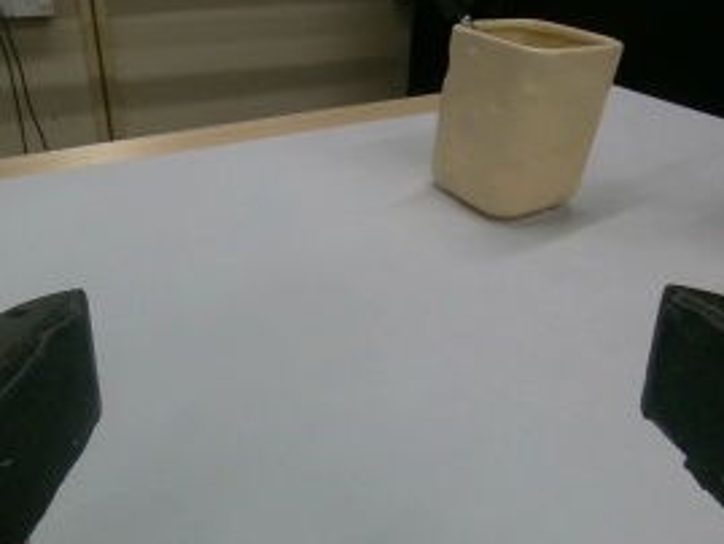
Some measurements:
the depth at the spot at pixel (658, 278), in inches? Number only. 13.7
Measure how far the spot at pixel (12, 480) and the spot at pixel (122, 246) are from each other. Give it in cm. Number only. 27.8
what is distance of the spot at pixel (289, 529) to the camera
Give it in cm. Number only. 19.0
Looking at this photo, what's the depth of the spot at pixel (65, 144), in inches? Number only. 54.9
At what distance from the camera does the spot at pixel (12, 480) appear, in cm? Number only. 6.5
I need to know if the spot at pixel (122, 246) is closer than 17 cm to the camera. Nope
